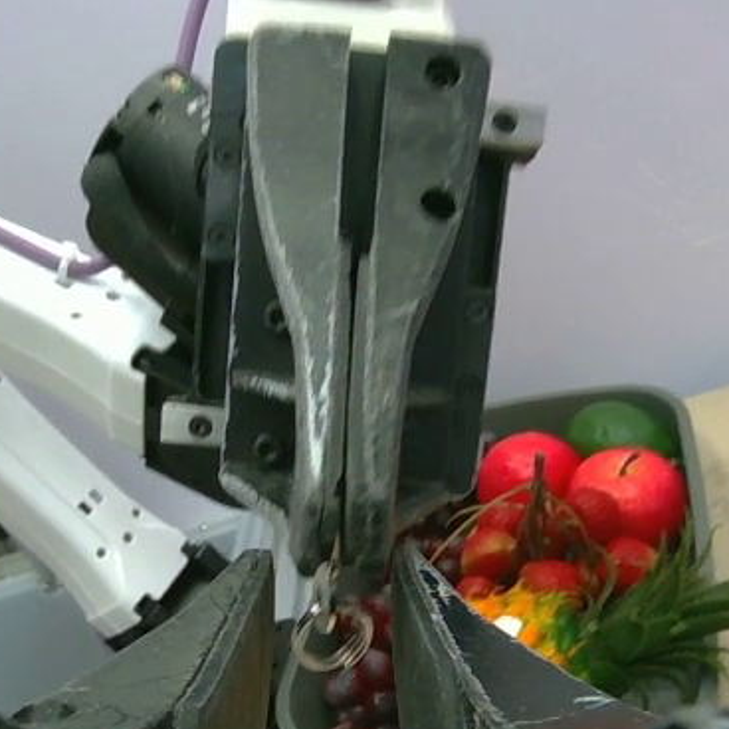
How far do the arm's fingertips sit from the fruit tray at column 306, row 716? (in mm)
roughly 354 millimeters
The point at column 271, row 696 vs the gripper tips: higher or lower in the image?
lower
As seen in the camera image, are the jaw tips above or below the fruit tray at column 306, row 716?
above
